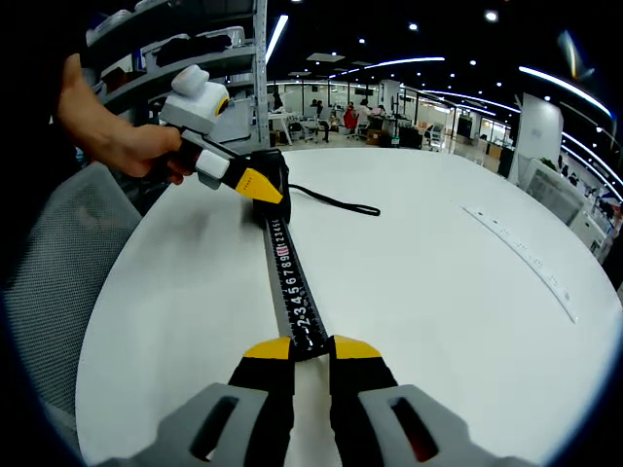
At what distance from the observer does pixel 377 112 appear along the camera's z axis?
4.225 metres

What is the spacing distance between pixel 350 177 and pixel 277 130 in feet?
14.161

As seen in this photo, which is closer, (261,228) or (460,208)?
(261,228)

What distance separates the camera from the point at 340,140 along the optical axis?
4.321m

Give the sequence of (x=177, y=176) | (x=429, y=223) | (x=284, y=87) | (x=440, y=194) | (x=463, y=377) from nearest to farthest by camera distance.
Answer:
(x=463, y=377) < (x=177, y=176) < (x=429, y=223) < (x=440, y=194) < (x=284, y=87)

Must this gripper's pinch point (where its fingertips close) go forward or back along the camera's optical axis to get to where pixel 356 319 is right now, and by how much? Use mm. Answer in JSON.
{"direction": "forward", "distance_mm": 23}

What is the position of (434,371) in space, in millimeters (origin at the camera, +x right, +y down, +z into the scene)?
(85, 93, 106)

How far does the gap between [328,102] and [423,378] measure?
20.883 ft

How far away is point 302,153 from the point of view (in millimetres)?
556

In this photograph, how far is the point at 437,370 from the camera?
106 millimetres

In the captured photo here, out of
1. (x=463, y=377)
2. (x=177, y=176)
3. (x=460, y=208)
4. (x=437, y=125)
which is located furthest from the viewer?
(x=437, y=125)

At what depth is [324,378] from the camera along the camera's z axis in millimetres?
111

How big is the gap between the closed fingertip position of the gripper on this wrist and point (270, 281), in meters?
0.074

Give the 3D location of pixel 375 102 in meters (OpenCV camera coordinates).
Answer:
(1.768, -4.057, 4.893)

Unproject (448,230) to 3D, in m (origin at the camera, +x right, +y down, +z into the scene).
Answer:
(0.186, -0.014, 0.244)

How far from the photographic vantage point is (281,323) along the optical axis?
14.5cm

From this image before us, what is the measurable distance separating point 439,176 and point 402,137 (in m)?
4.446

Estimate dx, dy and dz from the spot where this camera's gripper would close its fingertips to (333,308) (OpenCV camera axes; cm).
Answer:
(1.0, -0.7, 3.1)

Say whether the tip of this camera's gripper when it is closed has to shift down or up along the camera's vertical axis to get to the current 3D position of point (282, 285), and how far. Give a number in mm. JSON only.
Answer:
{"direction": "up", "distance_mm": 27}

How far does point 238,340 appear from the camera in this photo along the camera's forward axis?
0.434 ft

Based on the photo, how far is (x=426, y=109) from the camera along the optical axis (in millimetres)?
4416

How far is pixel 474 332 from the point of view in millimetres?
124

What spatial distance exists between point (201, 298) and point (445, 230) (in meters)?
0.303

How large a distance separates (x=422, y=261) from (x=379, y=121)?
503.8 centimetres

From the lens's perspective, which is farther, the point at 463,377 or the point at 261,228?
the point at 261,228

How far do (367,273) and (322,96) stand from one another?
21.401 ft

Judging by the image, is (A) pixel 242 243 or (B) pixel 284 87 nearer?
(A) pixel 242 243
